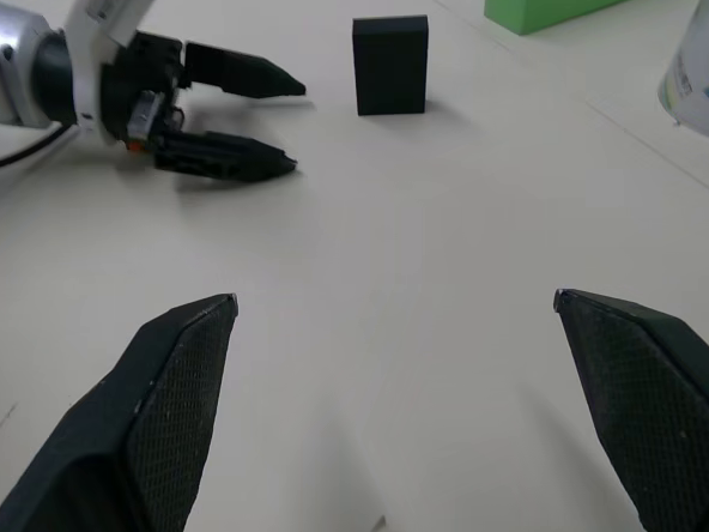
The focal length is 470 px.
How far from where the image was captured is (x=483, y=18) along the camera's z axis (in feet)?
1.257

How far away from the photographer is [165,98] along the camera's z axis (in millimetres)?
254

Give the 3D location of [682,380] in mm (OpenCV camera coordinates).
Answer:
(45, 16, 65)

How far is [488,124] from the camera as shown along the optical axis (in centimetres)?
29.2

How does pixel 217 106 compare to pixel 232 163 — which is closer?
pixel 232 163

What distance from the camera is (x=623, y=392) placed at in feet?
0.257

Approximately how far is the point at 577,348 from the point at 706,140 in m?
0.248

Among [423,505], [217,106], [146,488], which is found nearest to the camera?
[146,488]

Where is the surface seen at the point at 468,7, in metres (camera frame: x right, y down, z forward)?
(0.097, -0.219, 0.398)

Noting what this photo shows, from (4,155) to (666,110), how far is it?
1.328 ft

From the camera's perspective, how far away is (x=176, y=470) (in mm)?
69

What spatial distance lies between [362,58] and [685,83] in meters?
0.176

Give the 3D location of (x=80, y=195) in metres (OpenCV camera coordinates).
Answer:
(-0.156, -0.040, 0.267)

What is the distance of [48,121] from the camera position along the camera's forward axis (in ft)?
0.844

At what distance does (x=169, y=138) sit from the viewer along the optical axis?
0.248 m

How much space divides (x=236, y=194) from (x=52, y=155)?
0.132m

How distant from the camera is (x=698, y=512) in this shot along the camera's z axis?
62 millimetres

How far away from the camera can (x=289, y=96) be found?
1.058ft

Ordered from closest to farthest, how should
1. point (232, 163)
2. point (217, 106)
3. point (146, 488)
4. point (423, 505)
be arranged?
point (146, 488) → point (423, 505) → point (232, 163) → point (217, 106)

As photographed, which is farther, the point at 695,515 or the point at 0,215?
the point at 0,215

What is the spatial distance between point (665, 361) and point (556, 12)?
0.351 meters

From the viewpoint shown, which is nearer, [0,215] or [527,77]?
[0,215]

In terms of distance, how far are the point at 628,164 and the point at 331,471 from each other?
8.95 inches
